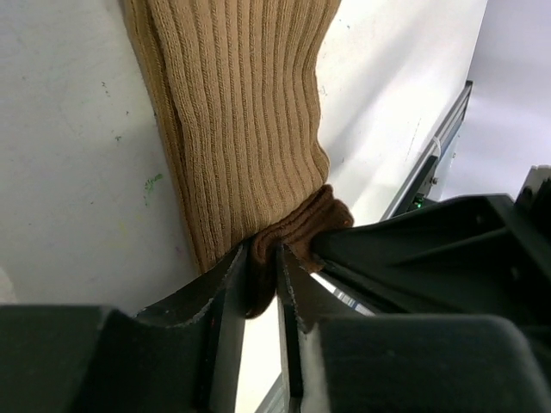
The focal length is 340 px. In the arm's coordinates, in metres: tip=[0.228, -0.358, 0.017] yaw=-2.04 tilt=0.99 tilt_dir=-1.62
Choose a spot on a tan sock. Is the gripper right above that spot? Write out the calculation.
Tan sock: at (228, 64)
Spot straight below the gripper: (260, 248)
Error right in the image ≈ -0.008 m
Error up in the image ≈ 0.076 m
Image right, in the arm's axes = (cos(yaw), sin(yaw)) = (cos(-2.04), sin(-2.04)) = (-0.452, -0.892)
Image up, in the arm's axes = (-sin(yaw), cos(yaw)) = (0.892, -0.452)
Move = error right × image right + error up × image up = -0.008 × (-0.452, -0.892) + 0.076 × (0.892, -0.452) = (0.071, -0.027) m
Target = tip + move = (0.228, -0.358) + (0.071, -0.027) = (0.299, -0.385) m
Length of the move = √(0.071² + (-0.027)²) = 0.076 m
Lined up (within 0.02 m)? 0.076 ≥ 0.02, so no
